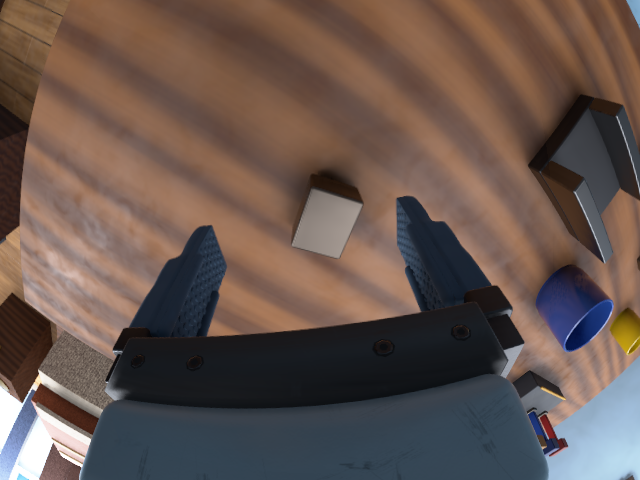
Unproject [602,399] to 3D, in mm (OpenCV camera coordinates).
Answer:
(2694, 1521, 1607)

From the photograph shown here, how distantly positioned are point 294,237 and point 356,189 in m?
0.053

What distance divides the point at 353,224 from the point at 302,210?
33 millimetres

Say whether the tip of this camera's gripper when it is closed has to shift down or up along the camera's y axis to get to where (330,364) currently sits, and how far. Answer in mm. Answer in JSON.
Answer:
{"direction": "down", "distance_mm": 29}

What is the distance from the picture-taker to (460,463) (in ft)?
0.113

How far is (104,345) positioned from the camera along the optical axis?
11.55 inches

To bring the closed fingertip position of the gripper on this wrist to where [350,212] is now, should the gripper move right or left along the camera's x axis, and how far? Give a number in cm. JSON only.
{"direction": "right", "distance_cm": 2.6}

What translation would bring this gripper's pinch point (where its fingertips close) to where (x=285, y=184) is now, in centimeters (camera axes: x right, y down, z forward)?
(-1.6, -3.5, 4.8)

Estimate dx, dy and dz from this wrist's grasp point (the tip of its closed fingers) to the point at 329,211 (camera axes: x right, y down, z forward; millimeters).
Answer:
(13, -14, 29)

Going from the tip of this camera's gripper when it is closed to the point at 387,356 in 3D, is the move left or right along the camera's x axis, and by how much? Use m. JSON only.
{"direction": "right", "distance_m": 0.021}

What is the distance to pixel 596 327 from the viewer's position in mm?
225

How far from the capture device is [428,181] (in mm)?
203

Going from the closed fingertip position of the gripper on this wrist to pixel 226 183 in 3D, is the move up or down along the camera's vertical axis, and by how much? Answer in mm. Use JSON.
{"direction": "up", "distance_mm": 37}

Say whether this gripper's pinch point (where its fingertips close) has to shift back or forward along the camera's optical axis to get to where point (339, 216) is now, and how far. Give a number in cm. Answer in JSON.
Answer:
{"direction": "forward", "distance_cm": 3.1}

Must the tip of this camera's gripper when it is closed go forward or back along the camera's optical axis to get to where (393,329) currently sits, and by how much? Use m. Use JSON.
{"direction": "back", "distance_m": 0.090}

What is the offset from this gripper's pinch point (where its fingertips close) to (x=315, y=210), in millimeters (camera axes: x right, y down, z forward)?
(5, -15, 28)

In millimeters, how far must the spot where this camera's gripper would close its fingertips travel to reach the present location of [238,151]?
81

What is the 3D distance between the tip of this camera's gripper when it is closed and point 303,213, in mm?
32

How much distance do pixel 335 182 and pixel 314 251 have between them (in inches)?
1.89

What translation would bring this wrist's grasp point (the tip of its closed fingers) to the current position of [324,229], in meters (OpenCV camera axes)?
(0.010, -0.003, 0.035)
